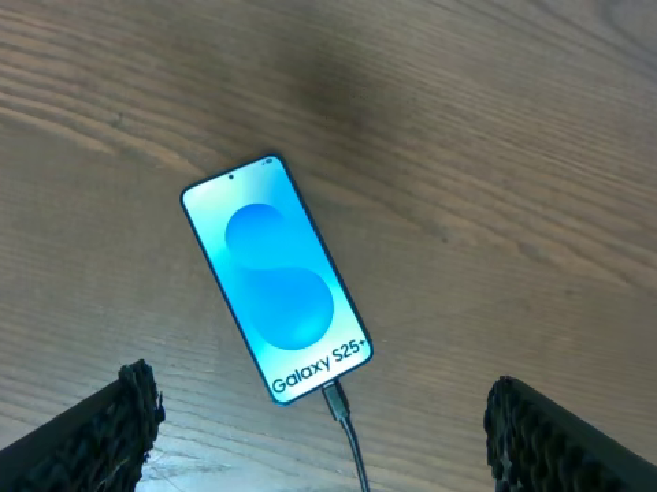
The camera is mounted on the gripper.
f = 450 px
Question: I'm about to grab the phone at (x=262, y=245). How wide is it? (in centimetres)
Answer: The phone at (x=262, y=245): about 8 centimetres.

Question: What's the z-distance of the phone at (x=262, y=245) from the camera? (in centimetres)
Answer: The phone at (x=262, y=245) sits about 30 centimetres away.

